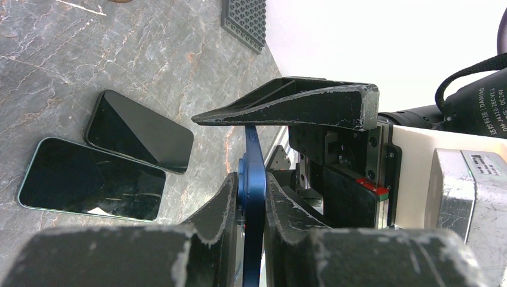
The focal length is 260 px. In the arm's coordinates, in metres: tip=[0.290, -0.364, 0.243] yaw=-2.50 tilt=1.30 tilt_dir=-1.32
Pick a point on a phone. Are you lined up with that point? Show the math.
Phone: at (81, 180)
Spot straight below the gripper: (88, 189)
Offset right in the image ≈ -0.008 m
Offset up in the image ≈ 0.010 m
Image right, in the arm's axes = (cos(yaw), sin(yaw)) = (cos(-2.50), sin(-2.50)) = (-0.801, -0.598)
Image up, in the arm's axes = (-sin(yaw), cos(yaw)) = (0.598, -0.801)
Move = offset right · image right + offset up · image up = -0.008 · (-0.801, -0.598) + 0.010 · (0.598, -0.801) = (0.012, -0.003) m
New position = tip + move = (0.290, -0.364) + (0.012, -0.003) = (0.302, -0.367) m
Length of the move = √(0.012² + (-0.003)²) = 0.012 m
Lined up (within 0.02 m)? 0.012 < 0.02, so yes
